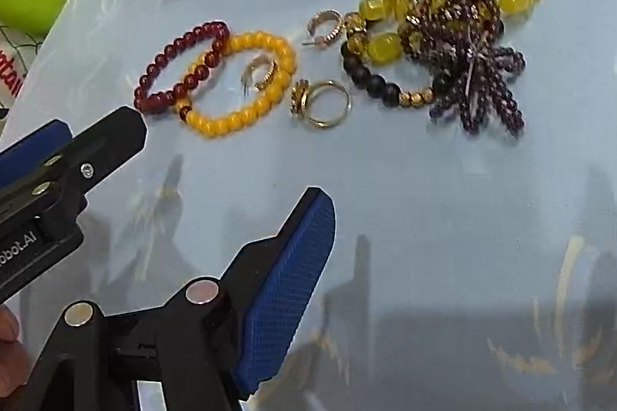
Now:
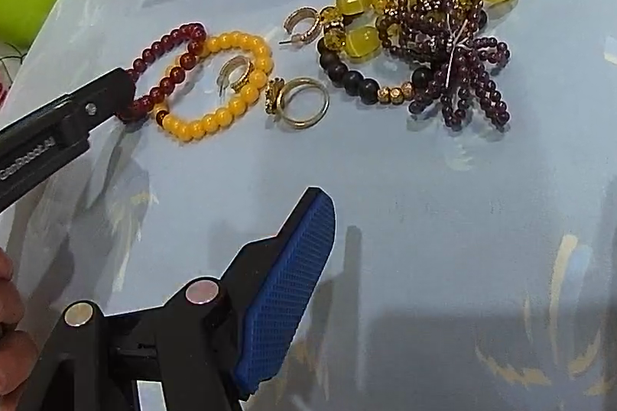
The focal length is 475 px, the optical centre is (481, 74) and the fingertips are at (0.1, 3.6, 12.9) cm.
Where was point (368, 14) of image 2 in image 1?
[389, 19]
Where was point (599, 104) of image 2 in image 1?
[608, 114]
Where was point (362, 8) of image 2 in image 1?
[384, 14]
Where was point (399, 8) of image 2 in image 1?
[421, 17]
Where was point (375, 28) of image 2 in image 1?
[397, 35]
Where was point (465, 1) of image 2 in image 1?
[485, 12]
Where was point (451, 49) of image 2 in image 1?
[471, 59]
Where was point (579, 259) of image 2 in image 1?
[585, 259]
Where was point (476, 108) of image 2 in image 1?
[492, 114]
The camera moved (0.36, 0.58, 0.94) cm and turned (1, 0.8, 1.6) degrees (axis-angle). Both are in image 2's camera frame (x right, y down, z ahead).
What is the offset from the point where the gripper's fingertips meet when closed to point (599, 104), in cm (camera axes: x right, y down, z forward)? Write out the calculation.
Same point in image 1: (608, 114)
Lens distortion: small
With the camera's turn undone = (608, 114) rotated by (-1, -0.8, -1.6) degrees = (602, 119)
Disparity in y = 119 − 104 = 15 px
Pixels from centre = 119 − 74 = 45 px
Depth = (focal length × move down − pixels from centre × move ahead) ÷ disparity = (475 × 0.58 − 45 × 0.94) ÷ 15 = (275.5 − 42.3) ÷ 15 = 233.2 ÷ 15 = 15.5 cm
Right of the camera = (x − centre x) × depth ÷ focal length = (599 − 481) × 15.5 ÷ 475 = 3.9 cm
Down from the camera = (y − centre y) × depth ÷ focal length = (104 − 74) × 15.5 ÷ 475 = 1.0 cm
From the fingertips = (right, down, depth) − fingertips = (3.9, 1.0, 15.5) − (0.1, 3.6, 12.9) = (3.8, -2.6, 2.6) cm
If I closed now, would that point be between the fingertips? no
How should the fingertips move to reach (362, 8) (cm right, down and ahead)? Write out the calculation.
Same point in image 1: (384, 14)
Lens distortion: small
With the camera's turn undone = (384, 14) rotated by (-1, -0.8, -1.6) degrees = (376, 25)
Disparity in y = 25 − 8 = 17 px
Pixels from centre = 25 − 74 = -49 px
Depth = (focal length × move down − pixels from centre × move ahead) ÷ disparity = (475 × 0.58 − (-49) × 0.94) ÷ 17 = (275.5 − (-46.06)) ÷ 17 = 321.56 ÷ 17 = 18.9 cm
Right of the camera ≈ -4.9 cm
Down from the camera ≈ -2.7 cm
From the fingertips = (right, down, depth) − fingertips = (-4.9, -2.7, 18.9) − (0.1, 3.6, 12.9) = (-5.0, -6.3, 6.0) cm
If I closed now, would that point be between the fingertips? no
